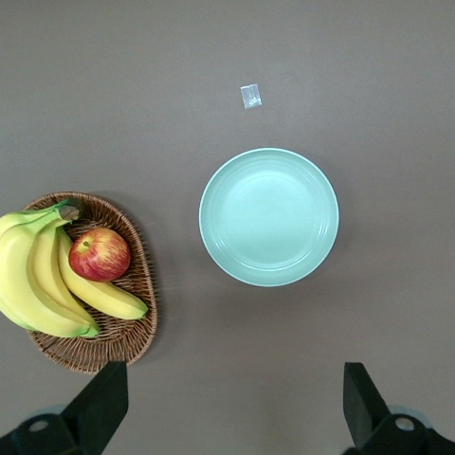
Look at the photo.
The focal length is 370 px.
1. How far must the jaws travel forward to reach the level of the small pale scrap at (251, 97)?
Something like 365 millimeters.
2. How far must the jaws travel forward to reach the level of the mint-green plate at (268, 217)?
Something like 377 millimeters.
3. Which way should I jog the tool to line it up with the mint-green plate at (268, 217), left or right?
For the mint-green plate at (268, 217), it's right.
